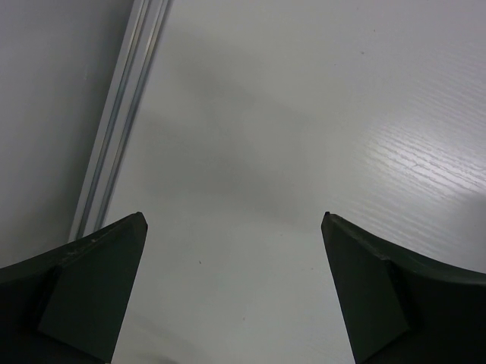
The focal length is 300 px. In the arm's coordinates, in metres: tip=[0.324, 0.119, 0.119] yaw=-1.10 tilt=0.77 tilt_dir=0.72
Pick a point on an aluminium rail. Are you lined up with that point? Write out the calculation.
Aluminium rail: at (114, 129)
Where the gripper would land if it went straight down: (267, 186)
Offset right in the image ~ -0.157 m
Offset up in the image ~ 0.052 m
Image right, in the arm's axes = (cos(yaw), sin(yaw)) = (cos(-1.10), sin(-1.10)) = (0.454, -0.891)
Image up, in the arm's axes = (-sin(yaw), cos(yaw)) = (0.891, 0.454)
Move = offset right * image right + offset up * image up = -0.157 * (0.454, -0.891) + 0.052 * (0.891, 0.454) = (-0.025, 0.163) m
Goal = tip + move = (0.324, 0.119) + (-0.025, 0.163) = (0.299, 0.282) m
Distance to move = sqrt((-0.025)**2 + 0.163**2) = 0.165 m
Lined up (within 0.02 m)? 0.165 >= 0.02, so no
